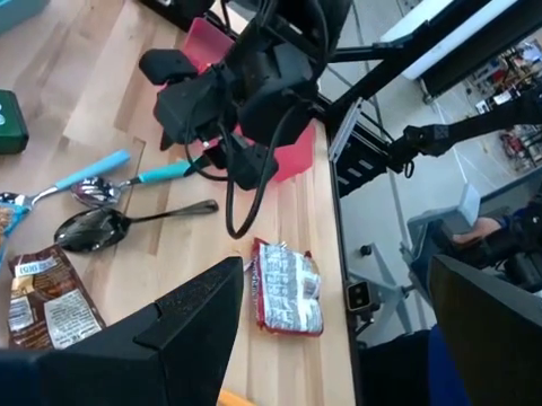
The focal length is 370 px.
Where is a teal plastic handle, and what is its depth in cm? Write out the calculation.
Location: (119, 158)
Edges: (57, 189), (129, 153)
Apparent size = √((129 − 57)² + (189 − 153)²) = 80 px
Physical size ≈ 8.9 cm
Distance from the camera = focal length × physical size / apparent size = 370 × 8.9 / 80 = 41.2 cm
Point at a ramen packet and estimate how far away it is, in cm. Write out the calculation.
Location: (285, 275)
Edges: (284, 245), (288, 333)
Apparent size = √((288 − 284)² + (333 − 245)²) = 88 px
Physical size ≈ 12.4 cm
Distance from the camera = focal length × physical size / apparent size = 370 × 12.4 / 88 = 52.1 cm
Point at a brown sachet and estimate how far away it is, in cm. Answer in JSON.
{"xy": [54, 316], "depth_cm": 31.3}
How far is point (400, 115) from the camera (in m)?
3.907
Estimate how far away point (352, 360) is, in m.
0.561
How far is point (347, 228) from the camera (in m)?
2.256
